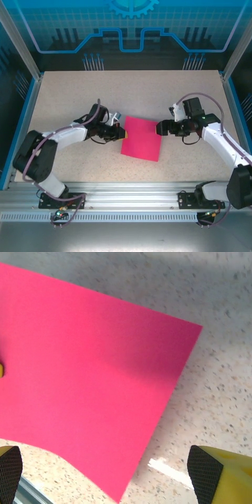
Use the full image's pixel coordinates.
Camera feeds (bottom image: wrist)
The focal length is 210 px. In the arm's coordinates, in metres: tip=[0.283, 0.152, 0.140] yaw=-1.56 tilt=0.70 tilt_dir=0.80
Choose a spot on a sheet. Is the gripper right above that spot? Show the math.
Sheet: at (85, 384)
Where the gripper would land: (172, 415)
Error right in the picture ≈ -0.070 m
Error up in the picture ≈ 0.033 m
Picture right, in the arm's axes = (cos(yaw), sin(yaw)) = (cos(-1.56), sin(-1.56)) = (0.011, -1.000)
Picture up, in the arm's axes = (-sin(yaw), cos(yaw)) = (1.000, 0.011)
Move = error right × picture right + error up × picture up = -0.070 × (0.011, -1.000) + 0.033 × (1.000, 0.011) = (0.032, 0.070) m
Target = tip + move = (0.283, 0.152) + (0.032, 0.070) = (0.315, 0.222) m
Length of the move = √(0.032² + 0.070²) = 0.077 m
Lined up (within 0.02 m)? 0.077 ≥ 0.02, so no
